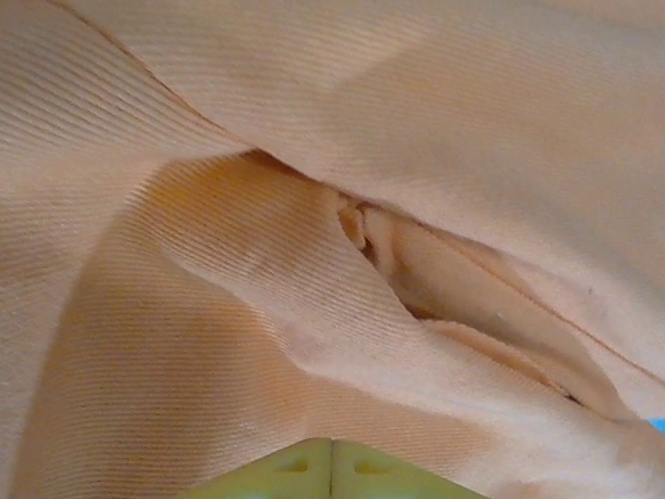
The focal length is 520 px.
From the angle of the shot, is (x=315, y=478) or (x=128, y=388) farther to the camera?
(x=128, y=388)

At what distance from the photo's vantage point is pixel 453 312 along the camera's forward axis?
14.8 centimetres

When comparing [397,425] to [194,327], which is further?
[397,425]

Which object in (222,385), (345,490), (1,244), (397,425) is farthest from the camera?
(397,425)

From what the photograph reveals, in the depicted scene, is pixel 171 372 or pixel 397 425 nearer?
pixel 171 372

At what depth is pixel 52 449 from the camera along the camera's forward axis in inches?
4.48

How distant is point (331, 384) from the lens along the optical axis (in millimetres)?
143

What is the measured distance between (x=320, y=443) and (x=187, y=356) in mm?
49

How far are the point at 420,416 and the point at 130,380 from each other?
87mm

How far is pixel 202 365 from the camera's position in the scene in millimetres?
124

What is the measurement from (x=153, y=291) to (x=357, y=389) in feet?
0.21

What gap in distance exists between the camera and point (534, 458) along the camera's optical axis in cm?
18.2

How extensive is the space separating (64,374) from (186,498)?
0.200ft

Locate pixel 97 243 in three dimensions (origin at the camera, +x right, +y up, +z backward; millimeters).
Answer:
(-51, 1, -112)

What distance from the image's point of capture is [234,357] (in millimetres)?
128

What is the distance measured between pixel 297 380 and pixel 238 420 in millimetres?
20

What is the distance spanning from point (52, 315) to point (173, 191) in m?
0.04

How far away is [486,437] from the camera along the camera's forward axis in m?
0.17

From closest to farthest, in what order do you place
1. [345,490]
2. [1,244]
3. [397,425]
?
[345,490] → [1,244] → [397,425]

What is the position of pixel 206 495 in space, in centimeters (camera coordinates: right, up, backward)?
(-1.7, -3.4, -6.9)

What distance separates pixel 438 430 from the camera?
0.529ft

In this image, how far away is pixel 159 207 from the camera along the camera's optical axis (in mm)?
116

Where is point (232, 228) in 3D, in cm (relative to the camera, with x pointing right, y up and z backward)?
(-2.3, 0.5, -11.9)
